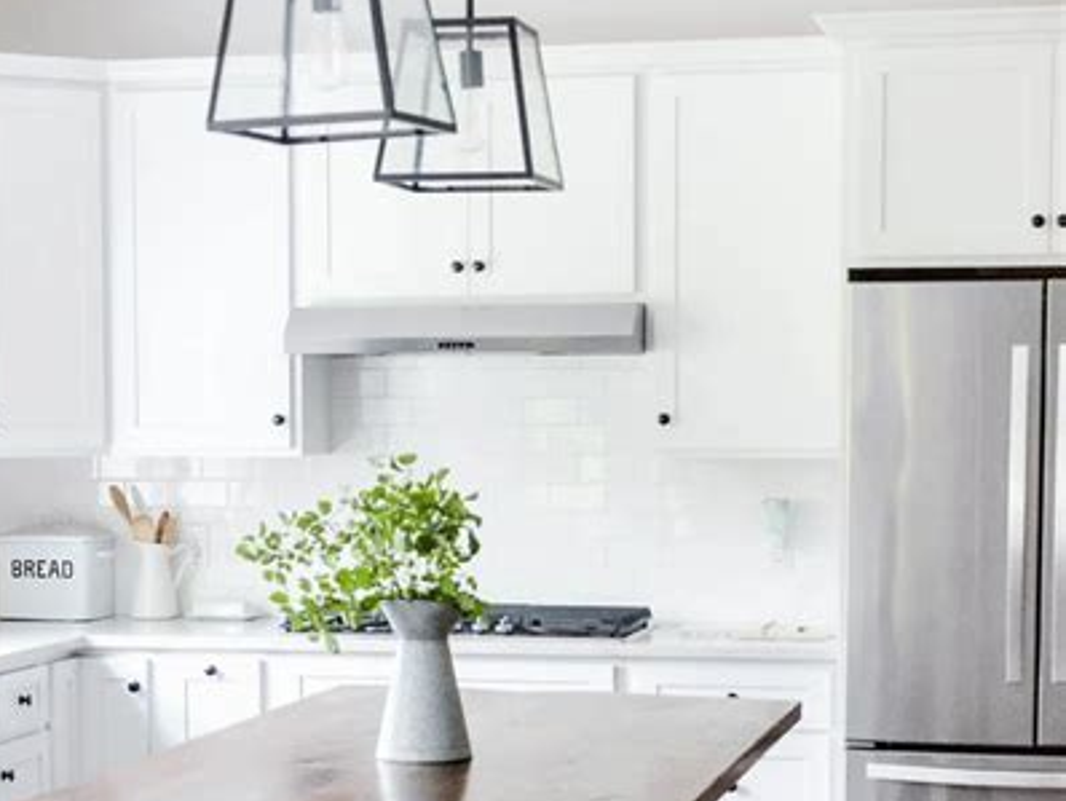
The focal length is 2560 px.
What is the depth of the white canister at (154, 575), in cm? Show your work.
Opposite edges: (153, 542), (153, 622)
Actual size ≈ 22.3 cm
Apparent size = 622 − 542 = 80 px
Distance = focal length × actual size ÷ apparent size = 2560 × 22.3 ÷ 80 = 713.6 cm
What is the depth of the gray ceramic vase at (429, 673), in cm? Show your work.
Opposite edges: (424, 600), (424, 766)
Actual size ≈ 28.1 cm
Apparent size = 766 − 600 = 166 px
Distance = focal length × actual size ÷ apparent size = 2560 × 28.1 ÷ 166 = 433.3 cm
